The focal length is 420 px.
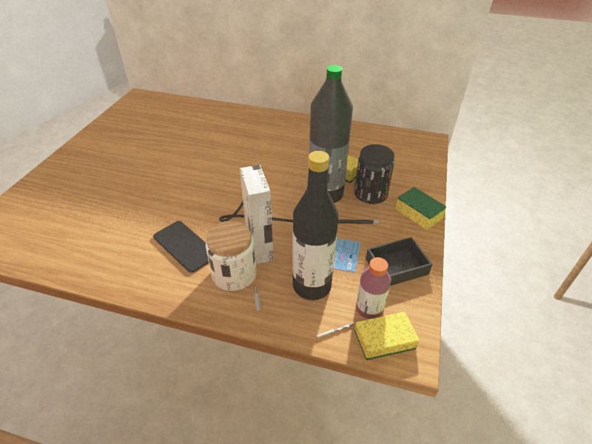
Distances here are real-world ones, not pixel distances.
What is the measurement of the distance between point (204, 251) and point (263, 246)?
0.441 feet

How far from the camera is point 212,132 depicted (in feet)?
4.046

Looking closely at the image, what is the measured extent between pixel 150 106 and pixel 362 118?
66.5 centimetres

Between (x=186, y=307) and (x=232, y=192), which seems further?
(x=232, y=192)

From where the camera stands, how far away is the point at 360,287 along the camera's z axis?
739 mm

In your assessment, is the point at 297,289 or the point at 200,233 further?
the point at 200,233

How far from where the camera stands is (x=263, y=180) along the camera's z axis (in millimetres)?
769

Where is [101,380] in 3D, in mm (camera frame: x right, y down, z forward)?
(-687, 562, 1496)

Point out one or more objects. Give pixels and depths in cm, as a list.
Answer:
- sponge (386, 336): 71.5 cm
- phone (183, 246): 89.0 cm
- box (257, 211): 76.9 cm
- pen (359, 221): 94.9 cm

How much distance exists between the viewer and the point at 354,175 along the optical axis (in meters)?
1.059

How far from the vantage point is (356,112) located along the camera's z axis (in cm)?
126.5

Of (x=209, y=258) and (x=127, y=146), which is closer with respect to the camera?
(x=209, y=258)

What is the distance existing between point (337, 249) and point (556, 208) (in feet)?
5.928

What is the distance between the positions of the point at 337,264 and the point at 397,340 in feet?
0.690

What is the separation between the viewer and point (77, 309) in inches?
67.42

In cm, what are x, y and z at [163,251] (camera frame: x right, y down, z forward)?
(-28.0, 6.2, 89.1)

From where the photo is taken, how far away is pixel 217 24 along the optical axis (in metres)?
1.201

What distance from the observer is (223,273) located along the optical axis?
0.776 meters
